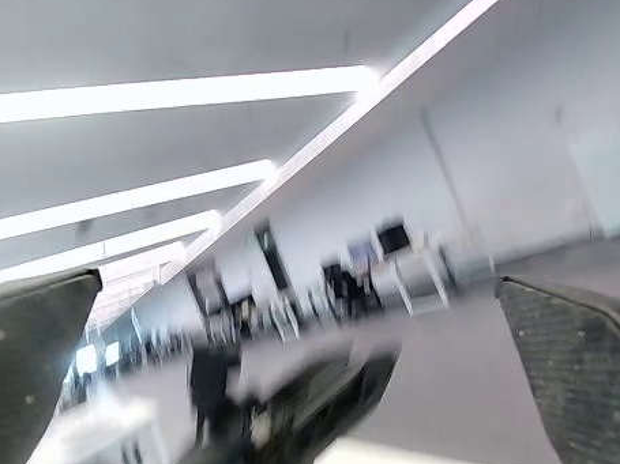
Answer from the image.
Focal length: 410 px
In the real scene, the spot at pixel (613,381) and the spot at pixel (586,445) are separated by 1.5 cm, point to point.
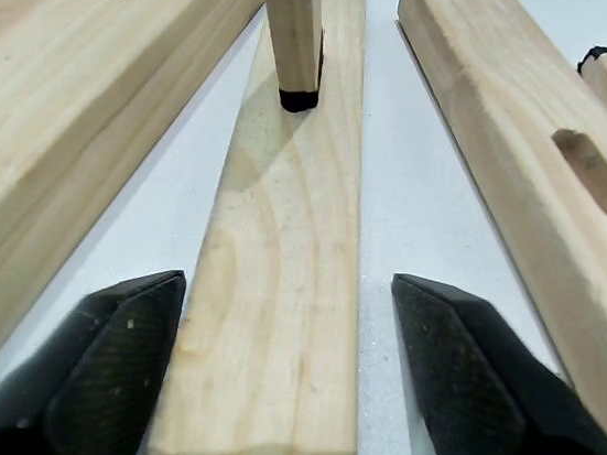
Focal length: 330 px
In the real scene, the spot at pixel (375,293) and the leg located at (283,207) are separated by 3.9 cm, point to point.
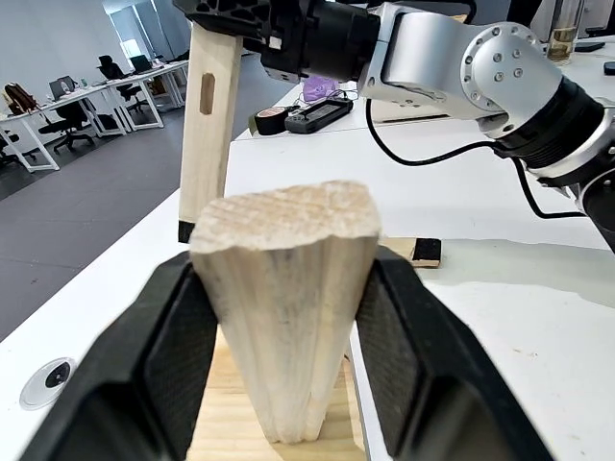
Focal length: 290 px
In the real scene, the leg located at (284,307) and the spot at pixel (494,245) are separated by 30.9 cm, point to point.
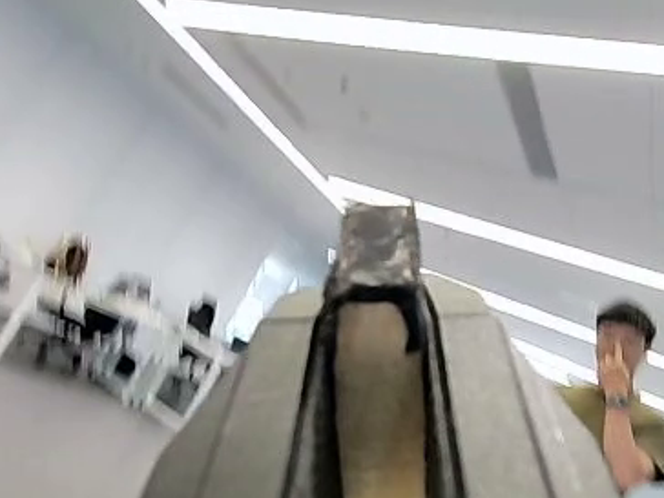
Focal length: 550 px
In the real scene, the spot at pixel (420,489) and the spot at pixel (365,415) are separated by 1.7 cm, point to point.
